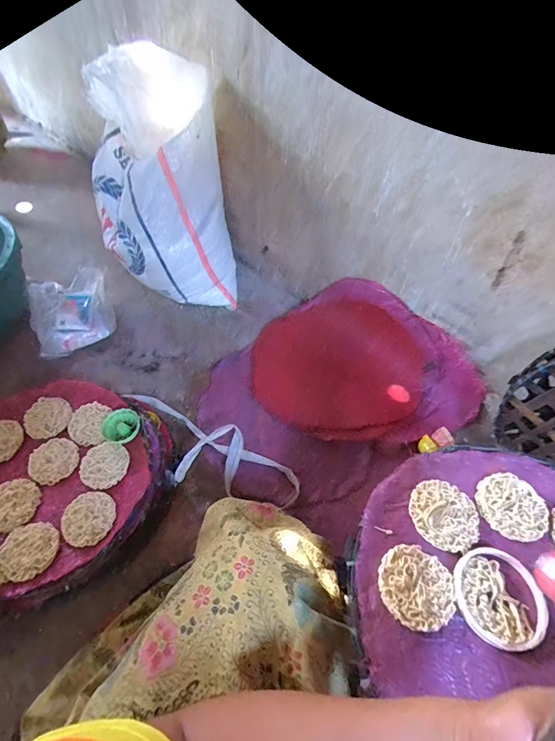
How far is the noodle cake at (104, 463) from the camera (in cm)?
60.9
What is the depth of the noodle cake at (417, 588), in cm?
38.6
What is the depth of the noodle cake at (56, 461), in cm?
61.4
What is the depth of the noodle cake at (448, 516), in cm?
43.0
